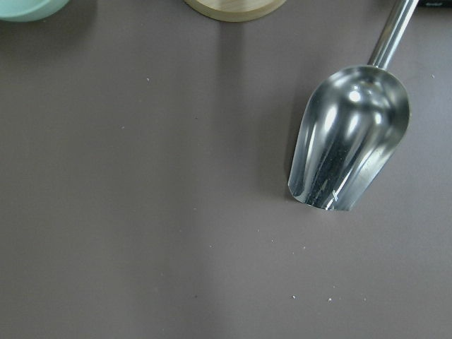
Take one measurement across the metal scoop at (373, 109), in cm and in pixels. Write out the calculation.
Actual size: about 9.0 cm
Endpoints: (325, 80), (406, 129)
Size in the image = sqrt((406 - 325)^2 + (129 - 80)^2) = 95 px
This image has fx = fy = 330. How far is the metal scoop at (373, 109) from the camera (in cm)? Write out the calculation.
Distance from the camera = focal length * actual size / size in the image = 330 * 9.0 / 95 = 31.3 cm
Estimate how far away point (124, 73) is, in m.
0.345
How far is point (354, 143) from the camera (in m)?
0.321
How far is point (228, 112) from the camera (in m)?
0.347
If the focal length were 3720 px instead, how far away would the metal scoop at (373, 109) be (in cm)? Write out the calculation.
Distance from the camera = focal length * actual size / size in the image = 3720 * 9.0 / 95 = 352.4 cm
